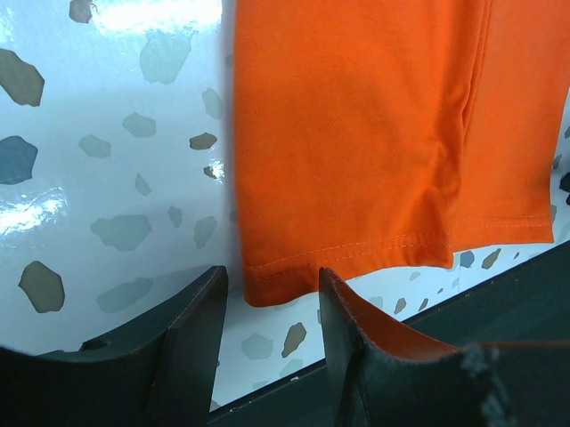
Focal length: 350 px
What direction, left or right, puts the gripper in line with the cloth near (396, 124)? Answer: right
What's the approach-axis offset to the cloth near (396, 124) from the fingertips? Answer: 5.9 cm
